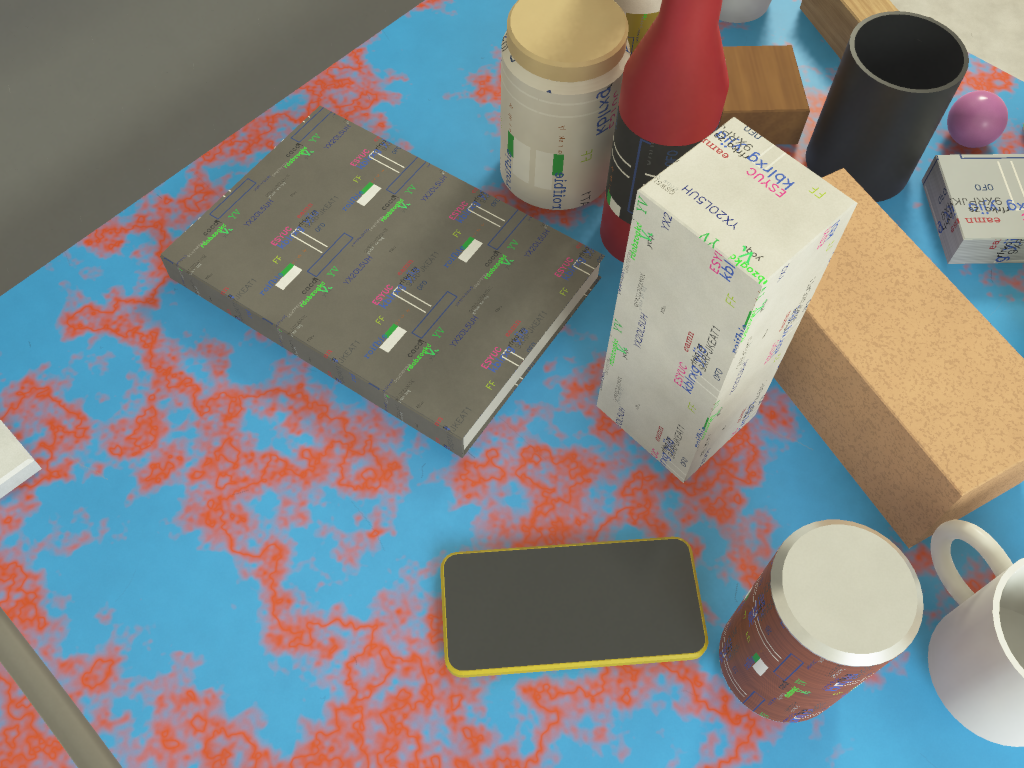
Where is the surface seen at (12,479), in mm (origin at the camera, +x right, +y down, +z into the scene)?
(-286, 55, 568)

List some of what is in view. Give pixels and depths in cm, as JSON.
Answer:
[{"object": "ball", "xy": [977, 119], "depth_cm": 69.5}]

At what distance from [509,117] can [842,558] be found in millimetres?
349

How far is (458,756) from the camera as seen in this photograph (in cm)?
50.6

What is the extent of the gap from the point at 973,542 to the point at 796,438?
0.13m

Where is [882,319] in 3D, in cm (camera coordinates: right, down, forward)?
(20.8, -3.6, 55.6)

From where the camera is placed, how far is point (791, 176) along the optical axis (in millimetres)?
444

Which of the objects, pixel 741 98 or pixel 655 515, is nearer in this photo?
pixel 655 515

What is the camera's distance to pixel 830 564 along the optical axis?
43.3cm

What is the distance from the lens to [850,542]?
0.44 meters

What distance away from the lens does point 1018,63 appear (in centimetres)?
198.3

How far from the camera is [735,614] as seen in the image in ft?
1.66

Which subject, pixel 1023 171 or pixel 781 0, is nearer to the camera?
pixel 1023 171

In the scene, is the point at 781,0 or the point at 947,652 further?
the point at 781,0

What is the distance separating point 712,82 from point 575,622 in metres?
0.30

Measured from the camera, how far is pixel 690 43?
519 millimetres

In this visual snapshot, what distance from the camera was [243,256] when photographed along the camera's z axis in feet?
2.08

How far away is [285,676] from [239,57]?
54.1 cm
